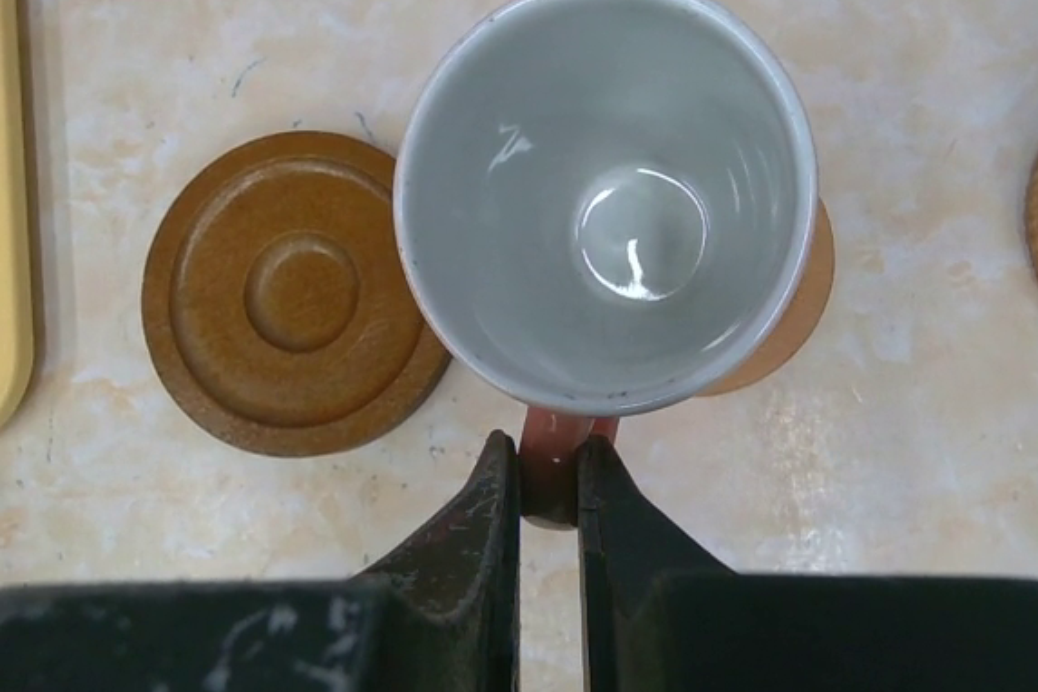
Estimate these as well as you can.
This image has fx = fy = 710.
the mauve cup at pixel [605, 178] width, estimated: 7 cm
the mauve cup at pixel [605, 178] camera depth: 14 cm
